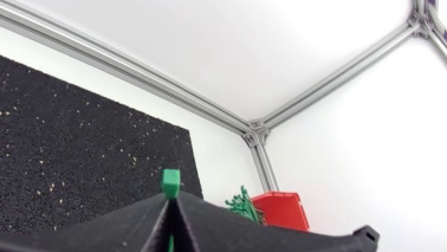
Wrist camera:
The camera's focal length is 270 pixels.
> Measure how much further back the point at 235,142 is relative to the red box located at 283,210. Answer in centimeters.
by 15.2 centimeters
> Which sits closer to the camera, the point at 342,126 or the point at 96,129, in this frame?
It looks like the point at 96,129 is nearer.
> What's the depth of the point at 159,137 in this frame (centimeters)?
Depth: 52.1 centimeters.
